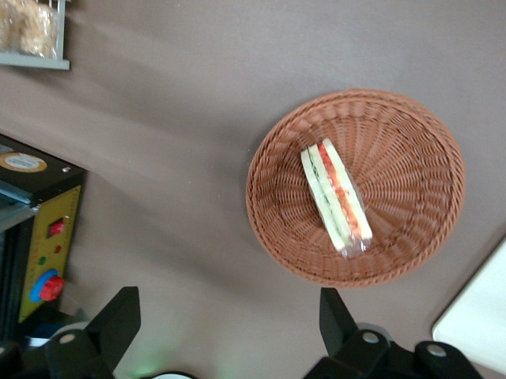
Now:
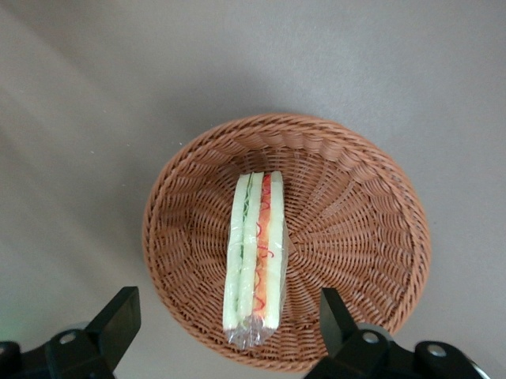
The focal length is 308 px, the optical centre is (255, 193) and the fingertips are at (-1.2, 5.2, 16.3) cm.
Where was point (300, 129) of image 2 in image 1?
[332, 103]
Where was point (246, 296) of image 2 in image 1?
[343, 223]
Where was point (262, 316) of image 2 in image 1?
[359, 232]
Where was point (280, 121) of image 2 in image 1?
[316, 103]
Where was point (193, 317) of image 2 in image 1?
[306, 268]
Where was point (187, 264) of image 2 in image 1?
[286, 233]
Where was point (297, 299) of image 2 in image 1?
[376, 227]
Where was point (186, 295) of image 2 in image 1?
[294, 254]
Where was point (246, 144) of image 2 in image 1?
[297, 130]
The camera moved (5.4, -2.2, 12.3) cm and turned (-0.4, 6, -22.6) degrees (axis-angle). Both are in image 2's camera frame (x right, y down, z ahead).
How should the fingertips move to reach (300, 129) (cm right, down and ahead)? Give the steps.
In image 1: (332, 103)
Lens distortion: small
With the camera's turn undone = (332, 103) rotated by (0.4, -6, 22.6) degrees = (328, 133)
Parallax in x = 328 - 300 = 28 px
Pixels from centre = 328 - 255 = 73 px
Depth = (focal length * move right - pixels from centre * move ahead) / parallax = (308 * 5.4 - 73 * 12.3) / 28 = (1663.2 - 897.9) / 28 = 765.3 / 28 = 27.3 cm
Right of the camera = (x - centre x) * depth / focal length = (300 - 255) * 27.3 / 308 = 4.0 cm
Down from the camera = (y - centre y) * depth / focal length = (129 - 193) * 27.3 / 308 = -5.7 cm
From the fingertips = (right, down, depth) - fingertips = (4.0, -5.7, 27.3) - (-1.2, 5.2, 16.3) = (5.2, -10.9, 11.0) cm
Between the fingers? no
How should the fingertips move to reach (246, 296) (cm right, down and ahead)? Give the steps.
In image 1: (343, 223)
Lens distortion: small
With the camera's turn undone = (343, 223) rotated by (0.4, -6, 22.6) degrees = (292, 245)
Parallax in y = 245 - 296 = -51 px
Pixels from centre = 245 - 193 = 52 px
Depth = (focal length * move down - pixels from centre * move ahead) / parallax = (308 * (-2.2) - 52 * 12.3) / (-51) = (-677.6 - 639.6) / (-51) = -1317.2 / (-51) = 25.8 cm
Right of the camera = (x - centre x) * depth / focal length = (246 - 255) * 25.8 / 308 = -0.8 cm
Down from the camera = (y - centre y) * depth / focal length = (296 - 193) * 25.8 / 308 = 8.6 cm
From the fingertips = (right, down, depth) - fingertips = (-0.8, 8.6, 25.8) - (-1.2, 5.2, 16.3) = (0.4, 3.4, 9.5) cm
Between the fingers? no
